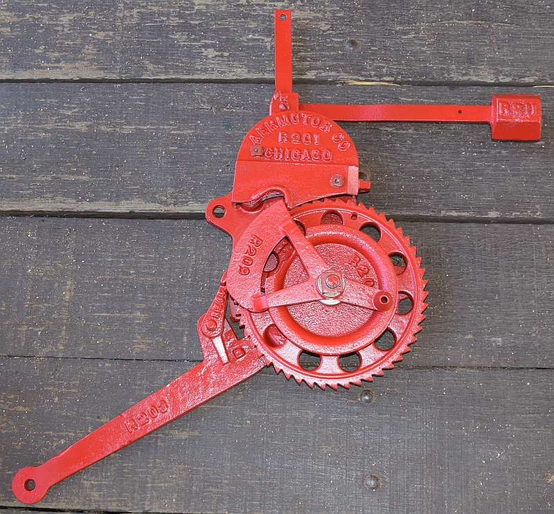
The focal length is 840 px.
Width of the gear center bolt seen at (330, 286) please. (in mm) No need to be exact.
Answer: 25 millimetres
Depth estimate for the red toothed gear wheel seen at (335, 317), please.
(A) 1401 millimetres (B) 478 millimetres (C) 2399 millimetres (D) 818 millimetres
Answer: D
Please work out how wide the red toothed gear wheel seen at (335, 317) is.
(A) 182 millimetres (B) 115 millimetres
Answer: A
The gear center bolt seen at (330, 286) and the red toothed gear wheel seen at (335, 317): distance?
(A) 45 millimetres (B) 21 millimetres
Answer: A
